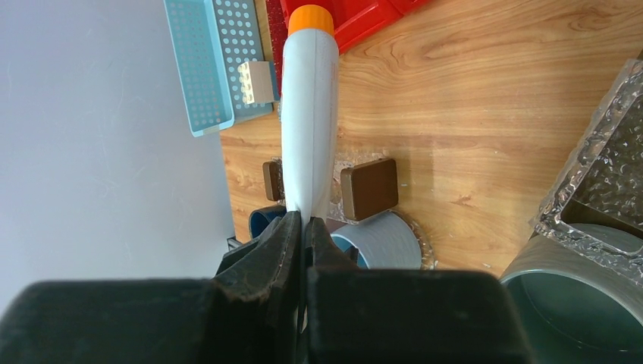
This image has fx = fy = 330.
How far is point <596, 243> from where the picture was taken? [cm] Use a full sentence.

From the lens, point <596, 243> is about 17.6 cm away.

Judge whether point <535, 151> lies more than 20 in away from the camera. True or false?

false

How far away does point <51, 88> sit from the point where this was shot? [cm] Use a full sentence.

From where the picture was taken, point <51, 88> is about 60.8 cm away.

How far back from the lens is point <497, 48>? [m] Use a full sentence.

The distance from the camera to point <497, 48> is 0.288 m.

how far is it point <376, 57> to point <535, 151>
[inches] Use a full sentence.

Point <376, 57> and point <535, 151> sit about 8.0 in from each other.

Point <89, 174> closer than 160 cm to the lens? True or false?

true

